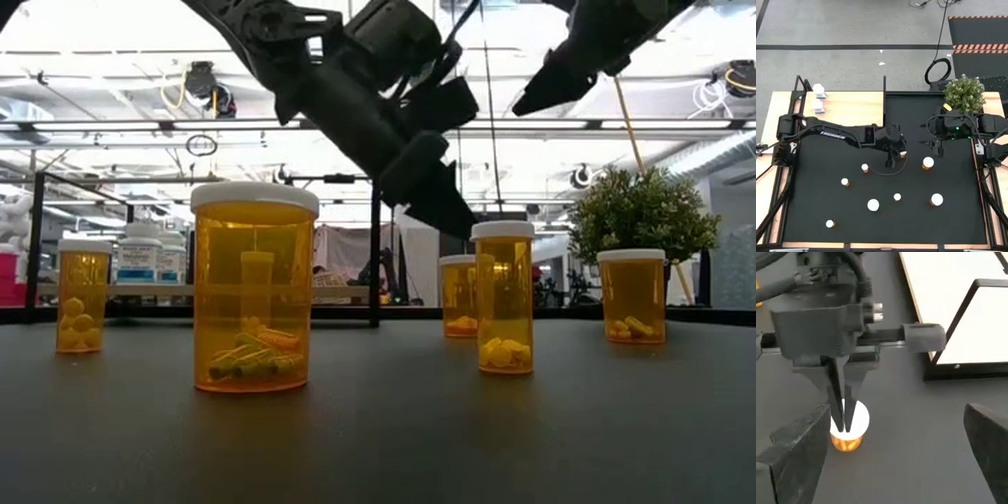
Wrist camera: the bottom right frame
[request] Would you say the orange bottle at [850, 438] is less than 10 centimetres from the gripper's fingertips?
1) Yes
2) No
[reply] 2) No
